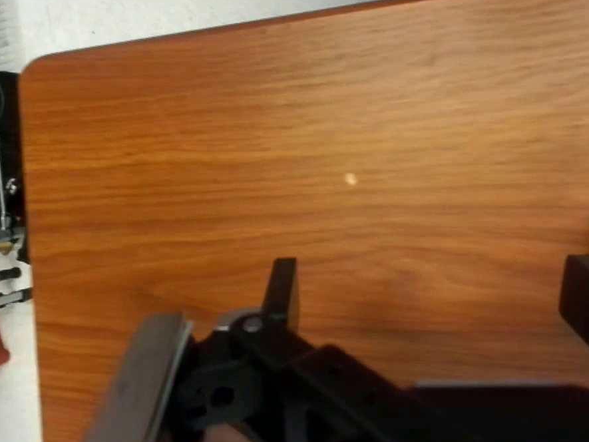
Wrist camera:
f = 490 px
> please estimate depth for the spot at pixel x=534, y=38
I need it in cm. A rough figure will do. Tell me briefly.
19 cm.
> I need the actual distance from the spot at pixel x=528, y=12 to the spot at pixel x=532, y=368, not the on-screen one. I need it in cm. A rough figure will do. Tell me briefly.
15 cm
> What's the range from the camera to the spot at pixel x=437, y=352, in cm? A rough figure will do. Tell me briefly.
Roughly 22 cm from the viewpoint.
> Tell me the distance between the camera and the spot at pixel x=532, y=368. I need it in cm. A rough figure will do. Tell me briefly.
Roughly 20 cm.
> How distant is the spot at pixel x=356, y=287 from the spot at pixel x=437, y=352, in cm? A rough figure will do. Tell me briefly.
5 cm or so.
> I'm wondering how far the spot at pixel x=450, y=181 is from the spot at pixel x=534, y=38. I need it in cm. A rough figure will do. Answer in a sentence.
I'd say 7 cm.
